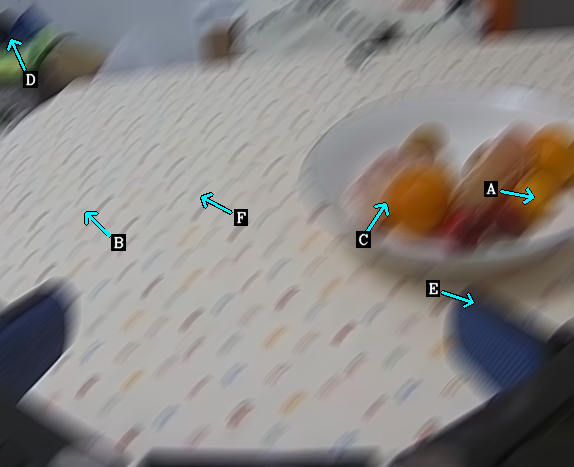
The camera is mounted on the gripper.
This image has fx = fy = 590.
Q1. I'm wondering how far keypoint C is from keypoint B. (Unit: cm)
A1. 24.4

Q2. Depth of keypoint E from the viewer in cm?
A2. 12.5

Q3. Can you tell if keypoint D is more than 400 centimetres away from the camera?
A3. no

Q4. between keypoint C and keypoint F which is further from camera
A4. keypoint F

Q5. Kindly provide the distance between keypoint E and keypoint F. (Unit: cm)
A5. 35.0

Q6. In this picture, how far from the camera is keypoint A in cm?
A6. 34.4

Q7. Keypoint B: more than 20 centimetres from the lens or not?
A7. yes

